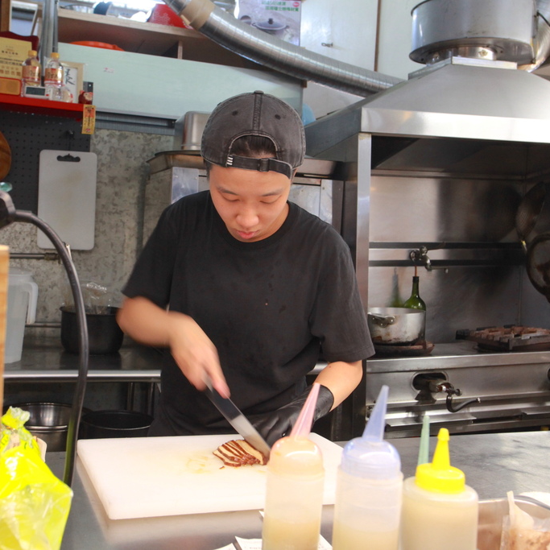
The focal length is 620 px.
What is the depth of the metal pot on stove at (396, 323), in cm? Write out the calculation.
Edges: (367, 325), (425, 325)
True size ~ 24.8 cm
Apparent size = 425 - 367 = 58 px
Depth = focal length * true size / apparent size = 620 * 24.8 / 58 = 265.1 cm
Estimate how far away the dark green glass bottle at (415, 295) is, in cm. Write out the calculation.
Edges: (415, 275), (415, 309)
True size ~ 17.8 cm
Apparent size = 309 - 275 = 34 px
Depth = focal length * true size / apparent size = 620 * 17.8 / 34 = 324.6 cm
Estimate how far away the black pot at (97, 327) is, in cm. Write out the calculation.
Edges: (60, 332), (123, 333)
True size ~ 27.8 cm
Apparent size = sqrt((123 - 60)**2 + (333 - 332)**2) = 63 px
Depth = focal length * true size / apparent size = 620 * 27.8 / 63 = 273.6 cm
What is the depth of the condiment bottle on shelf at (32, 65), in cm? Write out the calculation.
Edges: (31, 49), (31, 85)
True size ~ 15.5 cm
Apparent size = 85 - 49 = 36 px
Depth = focal length * true size / apparent size = 620 * 15.5 / 36 = 266.9 cm
